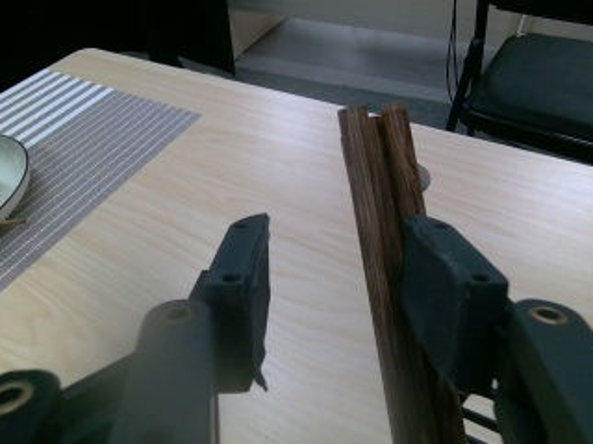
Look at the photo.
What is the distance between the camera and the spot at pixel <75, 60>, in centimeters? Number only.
60.2

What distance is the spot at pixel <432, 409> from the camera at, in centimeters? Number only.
9.0

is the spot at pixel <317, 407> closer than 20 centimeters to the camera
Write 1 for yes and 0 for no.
0

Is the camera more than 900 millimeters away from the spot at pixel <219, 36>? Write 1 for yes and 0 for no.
1

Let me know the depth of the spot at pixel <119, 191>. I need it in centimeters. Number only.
39.7

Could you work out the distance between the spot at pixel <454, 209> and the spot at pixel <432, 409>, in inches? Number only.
11.0

